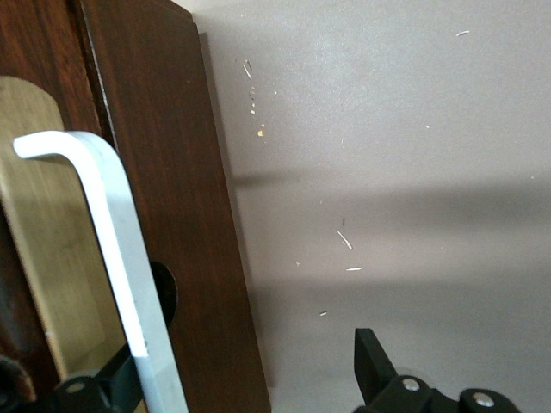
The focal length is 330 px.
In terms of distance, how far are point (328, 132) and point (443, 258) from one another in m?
0.12

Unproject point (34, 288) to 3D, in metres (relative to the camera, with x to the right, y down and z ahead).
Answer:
(-0.084, 0.027, 0.113)

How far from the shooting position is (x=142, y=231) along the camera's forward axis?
0.17 m

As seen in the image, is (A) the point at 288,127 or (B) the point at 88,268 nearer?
(B) the point at 88,268

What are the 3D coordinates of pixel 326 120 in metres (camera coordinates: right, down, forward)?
(0.033, -0.061, 0.229)

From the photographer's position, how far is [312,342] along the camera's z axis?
0.28 m

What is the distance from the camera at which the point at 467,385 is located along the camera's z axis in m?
0.24

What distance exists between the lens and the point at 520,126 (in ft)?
0.64

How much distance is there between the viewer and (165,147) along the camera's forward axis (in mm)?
192

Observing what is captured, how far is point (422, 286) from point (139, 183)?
0.20 metres

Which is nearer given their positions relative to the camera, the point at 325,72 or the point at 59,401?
the point at 59,401

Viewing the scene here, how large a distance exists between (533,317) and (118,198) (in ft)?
0.84

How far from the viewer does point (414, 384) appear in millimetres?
102

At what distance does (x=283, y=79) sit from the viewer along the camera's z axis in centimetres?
23.2

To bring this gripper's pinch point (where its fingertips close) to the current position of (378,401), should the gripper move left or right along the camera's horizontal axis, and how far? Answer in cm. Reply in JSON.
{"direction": "right", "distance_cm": 3.9}

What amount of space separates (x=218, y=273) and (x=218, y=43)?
0.17 meters

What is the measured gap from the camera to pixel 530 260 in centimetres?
21.0

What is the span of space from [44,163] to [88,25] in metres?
0.07

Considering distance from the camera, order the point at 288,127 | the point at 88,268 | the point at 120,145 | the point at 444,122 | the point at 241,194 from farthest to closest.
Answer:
the point at 241,194 → the point at 288,127 → the point at 444,122 → the point at 120,145 → the point at 88,268

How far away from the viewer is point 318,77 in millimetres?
224

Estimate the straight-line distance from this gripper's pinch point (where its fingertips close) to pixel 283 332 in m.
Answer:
0.13

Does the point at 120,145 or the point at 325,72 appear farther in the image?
the point at 325,72

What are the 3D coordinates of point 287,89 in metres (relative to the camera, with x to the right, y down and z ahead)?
(0.007, -0.084, 0.233)

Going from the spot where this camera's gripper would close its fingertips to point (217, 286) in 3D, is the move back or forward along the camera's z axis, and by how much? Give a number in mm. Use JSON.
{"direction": "forward", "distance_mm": 70}

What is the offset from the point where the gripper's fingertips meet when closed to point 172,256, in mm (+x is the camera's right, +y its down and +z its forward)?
(-50, -36, 26)

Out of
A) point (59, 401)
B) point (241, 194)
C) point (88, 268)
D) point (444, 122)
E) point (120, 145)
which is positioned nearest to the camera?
point (59, 401)

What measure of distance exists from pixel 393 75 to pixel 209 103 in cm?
12.8
